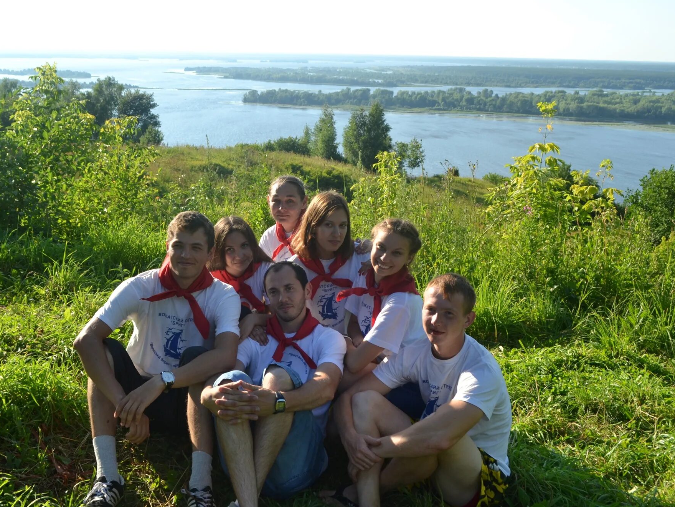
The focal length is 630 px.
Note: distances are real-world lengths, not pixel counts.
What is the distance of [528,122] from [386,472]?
265 ft

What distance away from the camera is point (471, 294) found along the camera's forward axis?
2.67 m

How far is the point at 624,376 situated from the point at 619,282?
132 centimetres

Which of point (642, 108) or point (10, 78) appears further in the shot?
point (642, 108)

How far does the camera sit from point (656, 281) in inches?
199

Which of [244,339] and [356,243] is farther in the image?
[356,243]

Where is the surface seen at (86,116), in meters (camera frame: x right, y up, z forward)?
(-2.78, 1.52, 6.71)

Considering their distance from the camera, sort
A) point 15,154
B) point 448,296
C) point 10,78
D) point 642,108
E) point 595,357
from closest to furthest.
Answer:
1. point 448,296
2. point 595,357
3. point 15,154
4. point 10,78
5. point 642,108

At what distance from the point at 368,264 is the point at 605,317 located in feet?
8.07

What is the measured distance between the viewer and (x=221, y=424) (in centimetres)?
258

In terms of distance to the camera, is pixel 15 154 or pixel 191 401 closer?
pixel 191 401

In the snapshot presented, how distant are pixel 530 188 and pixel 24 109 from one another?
5265 mm

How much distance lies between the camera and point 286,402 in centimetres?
261

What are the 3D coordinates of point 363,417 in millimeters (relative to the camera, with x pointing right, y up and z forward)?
(105, -695, 2718)

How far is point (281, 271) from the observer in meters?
2.89

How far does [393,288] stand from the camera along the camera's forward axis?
3150 mm

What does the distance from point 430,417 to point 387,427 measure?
0.25m

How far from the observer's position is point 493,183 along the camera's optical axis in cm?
2700

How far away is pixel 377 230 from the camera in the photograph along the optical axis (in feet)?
10.6

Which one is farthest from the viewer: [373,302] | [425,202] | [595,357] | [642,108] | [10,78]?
[642,108]

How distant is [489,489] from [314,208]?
165 cm

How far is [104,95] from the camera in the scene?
55.0 m

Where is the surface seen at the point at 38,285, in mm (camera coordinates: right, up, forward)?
(-2354, -250, 4790)
